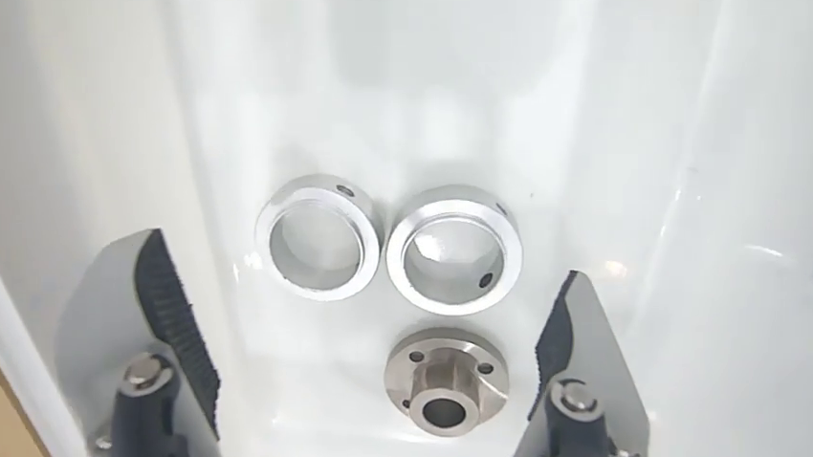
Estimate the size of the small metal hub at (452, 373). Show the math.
Physical span ~ 4.5 cm
Endpoints: (411, 418), (483, 340)
Span in the image = sqrt((483 - 411)**2 + (418 - 340)**2) = 106 px
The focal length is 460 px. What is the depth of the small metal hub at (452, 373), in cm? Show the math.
Depth = focal length * physical span / span in the image = 460 * 4.5 / 106 = 19.5 cm
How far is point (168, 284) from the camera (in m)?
0.109
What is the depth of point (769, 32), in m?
0.126
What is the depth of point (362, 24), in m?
0.146
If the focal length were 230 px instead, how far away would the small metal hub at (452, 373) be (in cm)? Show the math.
Depth = focal length * physical span / span in the image = 230 * 4.5 / 106 = 9.8 cm
